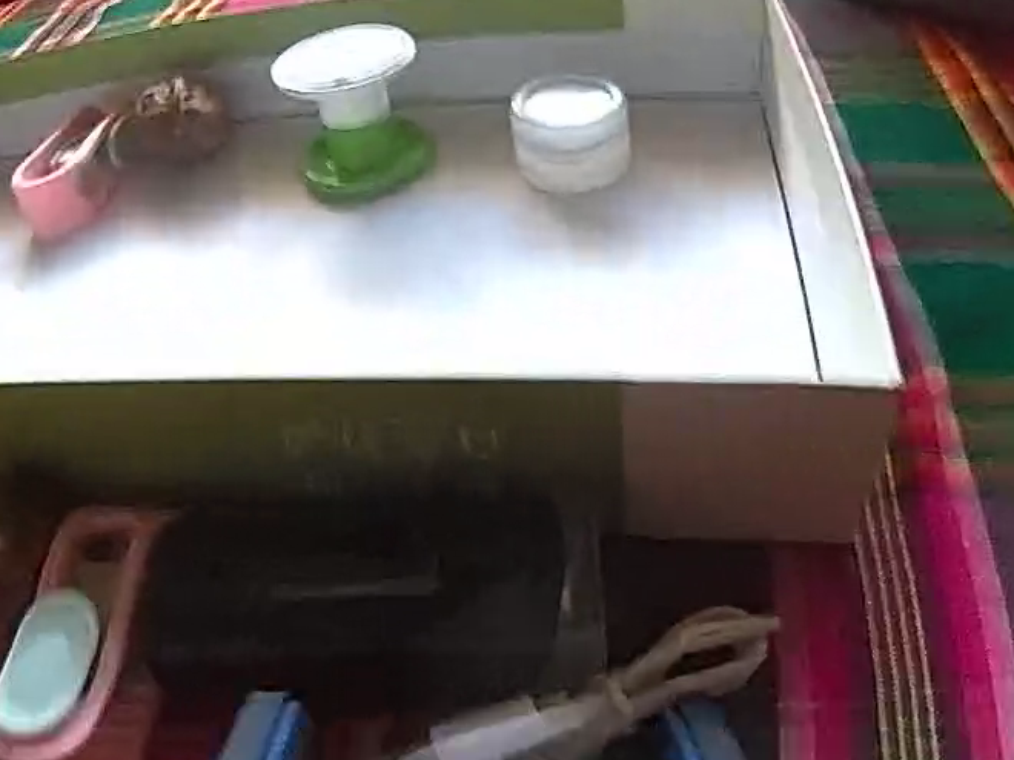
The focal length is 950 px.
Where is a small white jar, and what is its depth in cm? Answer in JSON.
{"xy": [569, 118], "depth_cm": 20.0}
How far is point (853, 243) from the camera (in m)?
0.137
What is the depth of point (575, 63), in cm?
22.8
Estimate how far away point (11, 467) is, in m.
0.153
